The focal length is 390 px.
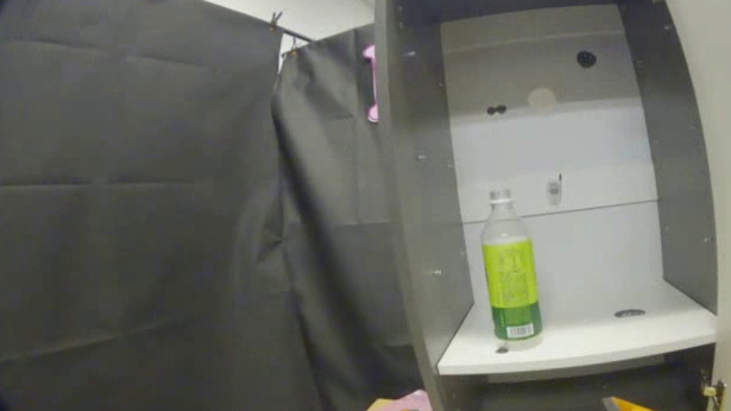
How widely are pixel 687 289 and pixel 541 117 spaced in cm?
41.4

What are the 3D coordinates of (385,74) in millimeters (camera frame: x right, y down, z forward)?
(14, -164, 402)

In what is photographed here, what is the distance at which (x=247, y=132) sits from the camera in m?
1.153

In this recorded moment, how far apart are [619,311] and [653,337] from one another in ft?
0.383

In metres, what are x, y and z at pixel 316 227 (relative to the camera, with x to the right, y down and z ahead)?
(-0.146, 0.071, 1.116)

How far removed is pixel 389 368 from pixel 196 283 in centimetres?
60.2

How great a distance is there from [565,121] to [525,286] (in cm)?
36.5

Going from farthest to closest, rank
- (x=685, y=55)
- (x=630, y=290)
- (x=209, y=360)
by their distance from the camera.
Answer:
(x=209, y=360)
(x=630, y=290)
(x=685, y=55)

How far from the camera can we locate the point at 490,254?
0.416 meters

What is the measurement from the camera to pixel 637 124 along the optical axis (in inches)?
20.44

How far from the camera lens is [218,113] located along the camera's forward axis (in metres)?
1.065

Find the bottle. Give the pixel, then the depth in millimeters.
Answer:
[511, 267], 402 millimeters

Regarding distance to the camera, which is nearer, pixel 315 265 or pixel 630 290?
pixel 630 290

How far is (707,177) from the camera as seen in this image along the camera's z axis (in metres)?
0.303

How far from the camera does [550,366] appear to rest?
0.349 m

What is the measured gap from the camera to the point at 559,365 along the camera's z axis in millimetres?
344

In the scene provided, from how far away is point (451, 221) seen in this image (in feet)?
1.919

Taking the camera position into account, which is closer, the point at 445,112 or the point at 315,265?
the point at 445,112
